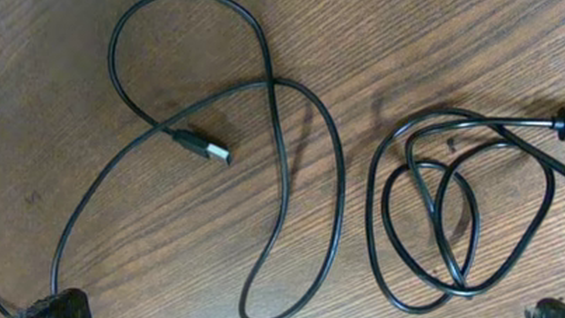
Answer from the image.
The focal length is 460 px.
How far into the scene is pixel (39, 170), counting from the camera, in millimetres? 321 mm
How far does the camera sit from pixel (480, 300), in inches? 8.7 in
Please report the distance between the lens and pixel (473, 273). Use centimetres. 21.9 cm
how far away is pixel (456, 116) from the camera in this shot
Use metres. 0.205 m
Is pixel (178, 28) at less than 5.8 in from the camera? no
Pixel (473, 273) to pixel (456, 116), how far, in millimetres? 79 mm
